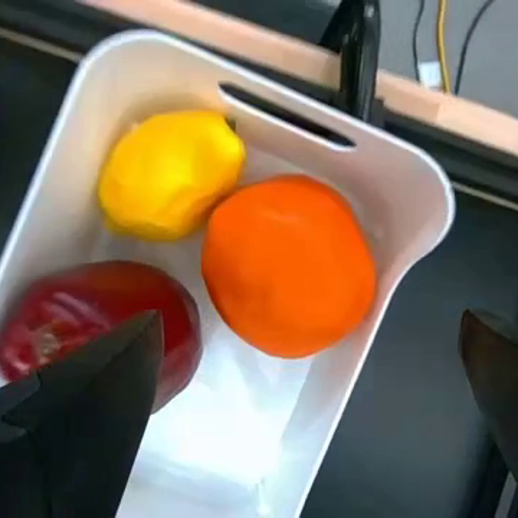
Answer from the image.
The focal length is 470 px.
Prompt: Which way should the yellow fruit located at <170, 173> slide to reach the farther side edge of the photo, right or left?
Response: right

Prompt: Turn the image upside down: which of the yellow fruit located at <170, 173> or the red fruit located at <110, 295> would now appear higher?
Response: the red fruit

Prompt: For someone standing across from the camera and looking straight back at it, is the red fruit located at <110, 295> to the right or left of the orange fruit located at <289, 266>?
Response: right

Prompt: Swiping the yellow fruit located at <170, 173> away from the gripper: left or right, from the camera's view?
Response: left

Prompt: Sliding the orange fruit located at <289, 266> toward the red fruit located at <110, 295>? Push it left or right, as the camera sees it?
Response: left

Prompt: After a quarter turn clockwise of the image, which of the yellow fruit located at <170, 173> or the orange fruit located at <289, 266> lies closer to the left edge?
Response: the orange fruit

